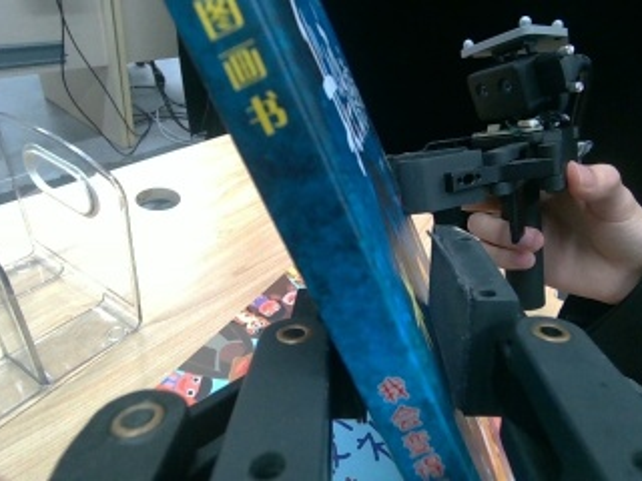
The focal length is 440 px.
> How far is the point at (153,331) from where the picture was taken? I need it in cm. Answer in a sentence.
The range from the camera to the point at (153,331) is 38.3 cm.
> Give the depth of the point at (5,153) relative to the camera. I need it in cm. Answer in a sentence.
The camera is separated from the point at (5,153) by 36.4 cm.
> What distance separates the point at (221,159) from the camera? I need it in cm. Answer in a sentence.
The z-distance from the camera to the point at (221,159) is 63.2 cm.
